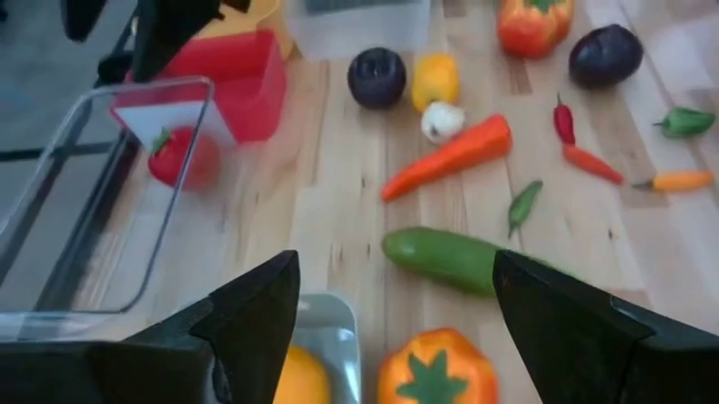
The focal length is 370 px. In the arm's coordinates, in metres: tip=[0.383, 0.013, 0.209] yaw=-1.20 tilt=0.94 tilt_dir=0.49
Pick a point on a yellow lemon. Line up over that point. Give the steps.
Yellow lemon: at (294, 377)
Where the gripper would land: (416, 364)
Gap right in the image ≈ -0.084 m
Gap up in the image ≈ -0.006 m
Image right, in the arm's axes = (cos(yaw), sin(yaw)) = (cos(-1.20), sin(-1.20)) = (0.362, -0.932)
Image up, in the arm's axes = (-sin(yaw), cos(yaw)) = (0.932, 0.362)
Move = gap right · image right + gap up · image up = -0.084 · (0.362, -0.932) + (-0.006) · (0.932, 0.362) = (-0.036, 0.076) m
Target = tip + move = (0.383, 0.013) + (-0.036, 0.076) = (0.347, 0.089) m
Distance to move = √((-0.036)² + 0.076²) = 0.084 m
Lined up already (within 0.02 m)? 0.084 ≥ 0.02, so no
